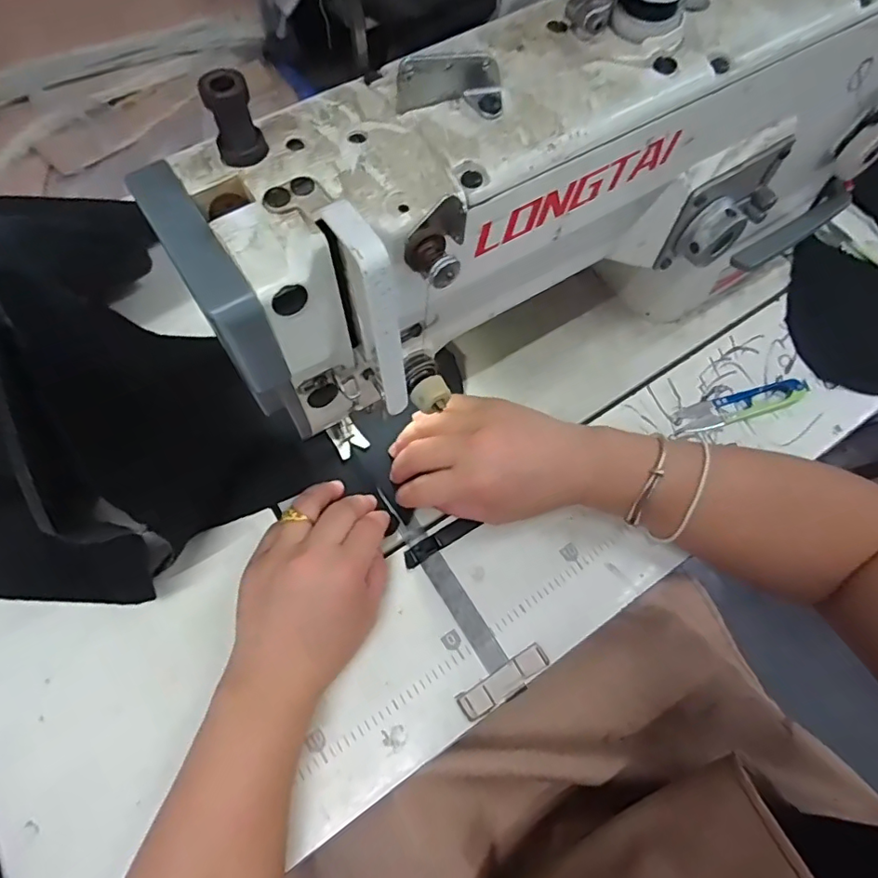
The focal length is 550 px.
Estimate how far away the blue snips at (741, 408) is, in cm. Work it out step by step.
Edges: (673, 426), (807, 384)
Actual span: about 11.0 cm
Apparent span = sqrt((807 - 673)^2 + (426 - 384)^2) = 140 px
Distance = focal length * actual span / apparent span = 550 * 11.0 / 140 = 43.2 cm
